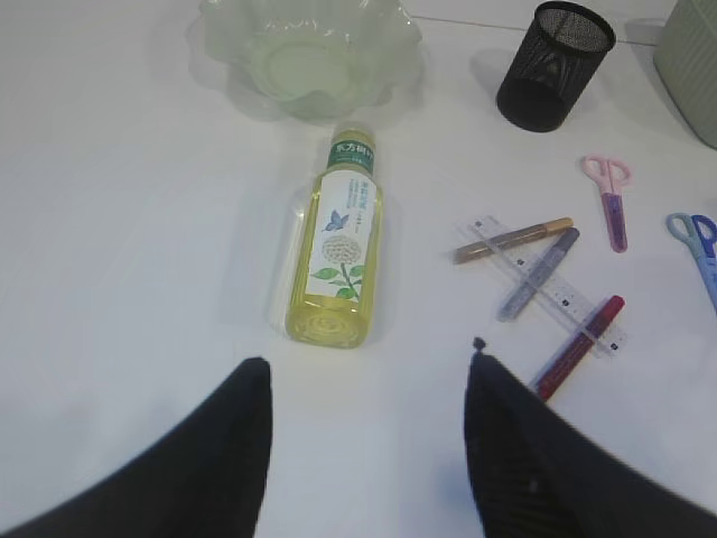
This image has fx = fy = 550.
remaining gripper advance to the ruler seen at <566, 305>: 31.8 centimeters
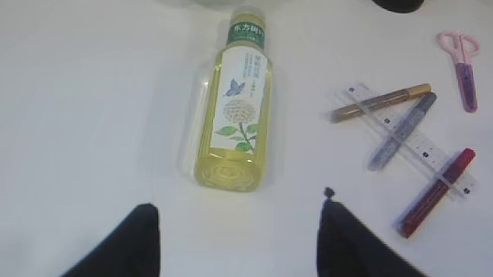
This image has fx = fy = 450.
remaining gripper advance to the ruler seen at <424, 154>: 31.5 centimeters
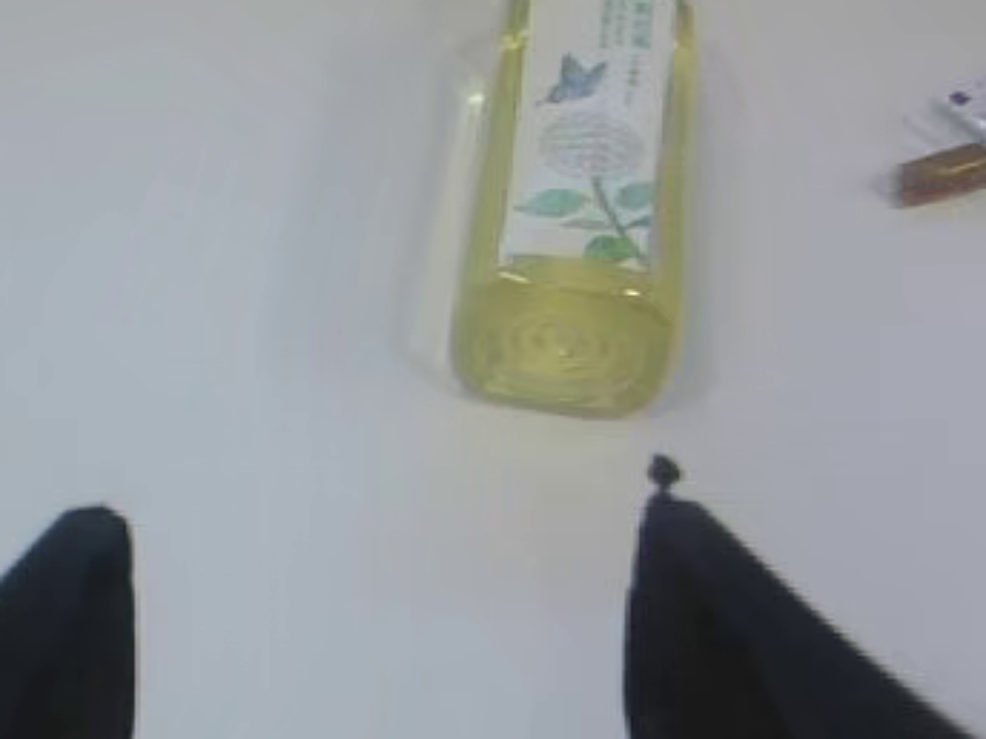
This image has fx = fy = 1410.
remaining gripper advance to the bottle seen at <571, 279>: 23.2 centimeters
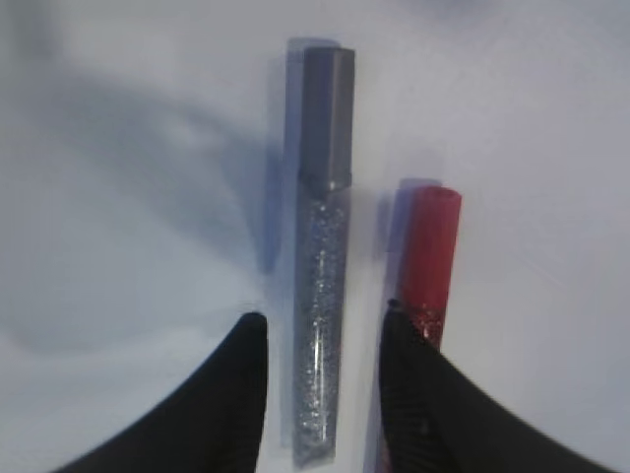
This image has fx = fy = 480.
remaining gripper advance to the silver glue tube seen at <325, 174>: 2.0 centimeters
